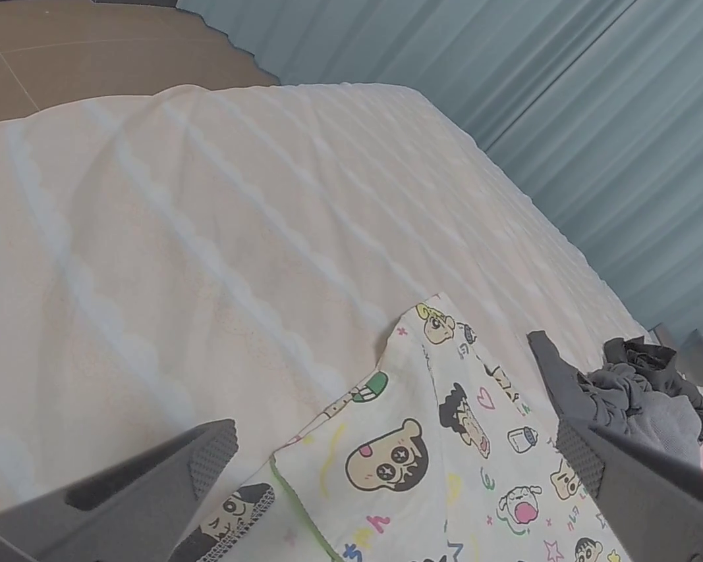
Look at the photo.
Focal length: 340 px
Prompt: Not the pixel distance, the real one: how far is the spot at pixel (622, 66) from the spot at pixel (387, 490)? Give it in millimetres.
Response: 1446 millimetres

Prompt: Depth to the spot at pixel (642, 155), please. Give it in millimetres.
Response: 967 millimetres

Prompt: Looking at this photo, what's the depth of the spot at pixel (622, 66)? Give it in millimetres.
Response: 842 millimetres

Prompt: Please give distance of the spot at pixel (341, 546) from the spot at pixel (570, 260). Give it in millimetres.
Response: 936 millimetres

Prompt: Is it the spot at pixel (341, 546) or the spot at pixel (570, 260) that's farther from the camera?
Response: the spot at pixel (570, 260)

Prompt: What's the depth to the spot at pixel (387, 490)? Give it in millimetres.
Response: 180 millimetres

